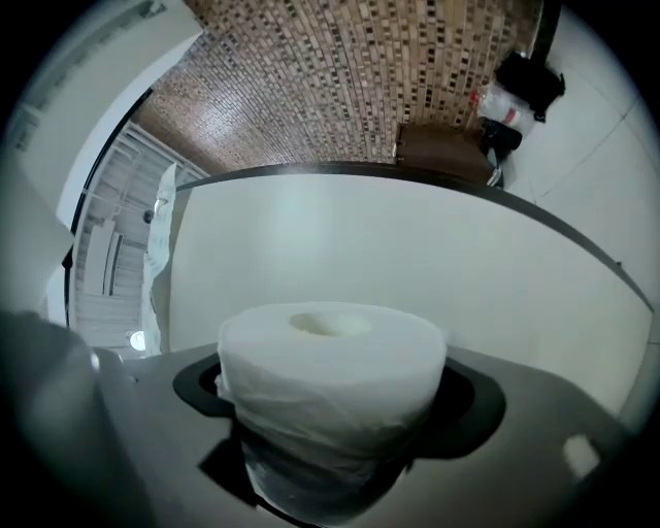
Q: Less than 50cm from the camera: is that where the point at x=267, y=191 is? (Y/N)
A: Y
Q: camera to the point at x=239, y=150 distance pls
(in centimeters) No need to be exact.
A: About 222cm.
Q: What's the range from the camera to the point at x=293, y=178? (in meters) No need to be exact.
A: Estimated at 0.18m.
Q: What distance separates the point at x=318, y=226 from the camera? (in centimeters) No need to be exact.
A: It's about 16cm away.
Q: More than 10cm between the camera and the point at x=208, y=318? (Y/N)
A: Y
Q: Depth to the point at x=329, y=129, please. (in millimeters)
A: Its depth is about 1626mm.
